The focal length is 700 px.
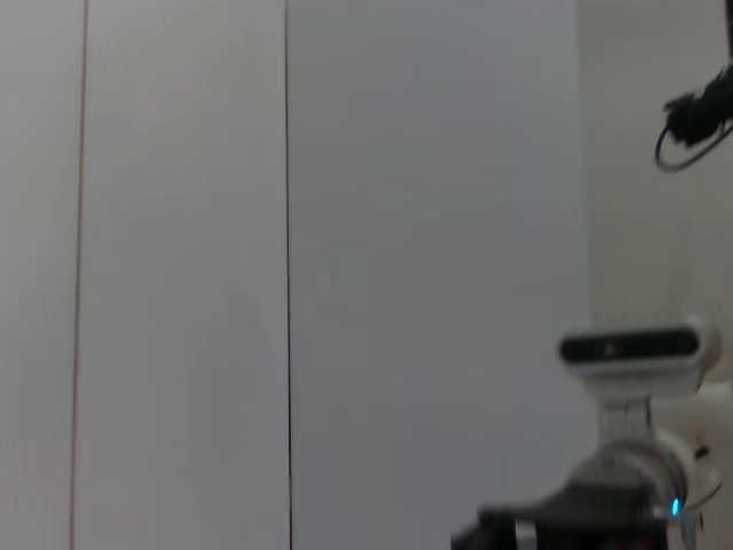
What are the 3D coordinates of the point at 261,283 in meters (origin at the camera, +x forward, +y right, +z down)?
(0.878, -0.122, 0.007)

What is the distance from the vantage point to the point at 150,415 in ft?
2.12

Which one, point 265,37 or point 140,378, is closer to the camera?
point 140,378

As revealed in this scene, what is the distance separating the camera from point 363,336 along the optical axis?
0.92 meters

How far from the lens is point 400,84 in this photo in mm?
957

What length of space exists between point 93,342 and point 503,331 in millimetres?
499

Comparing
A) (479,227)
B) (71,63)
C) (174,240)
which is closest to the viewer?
(71,63)

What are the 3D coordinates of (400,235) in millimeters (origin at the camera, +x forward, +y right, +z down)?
(926, 55, -57)

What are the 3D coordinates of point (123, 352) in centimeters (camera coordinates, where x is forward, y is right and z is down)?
(61.3, -20.6, 6.5)

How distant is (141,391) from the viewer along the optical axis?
0.63 metres

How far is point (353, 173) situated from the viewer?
0.95 metres

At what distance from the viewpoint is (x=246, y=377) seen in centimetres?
82.3

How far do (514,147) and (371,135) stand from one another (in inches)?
7.58

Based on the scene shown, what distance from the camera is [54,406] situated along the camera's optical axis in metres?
0.53

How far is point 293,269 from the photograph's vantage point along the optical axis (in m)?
0.95

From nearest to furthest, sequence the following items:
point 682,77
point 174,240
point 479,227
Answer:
point 174,240, point 479,227, point 682,77

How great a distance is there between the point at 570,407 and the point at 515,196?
27.2cm

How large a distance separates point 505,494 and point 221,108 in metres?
0.57

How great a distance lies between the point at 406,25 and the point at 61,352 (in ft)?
2.15

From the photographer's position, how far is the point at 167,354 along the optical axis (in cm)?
67.5

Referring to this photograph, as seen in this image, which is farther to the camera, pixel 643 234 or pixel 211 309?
pixel 643 234

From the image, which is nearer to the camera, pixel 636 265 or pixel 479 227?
pixel 479 227

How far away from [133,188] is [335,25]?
478mm
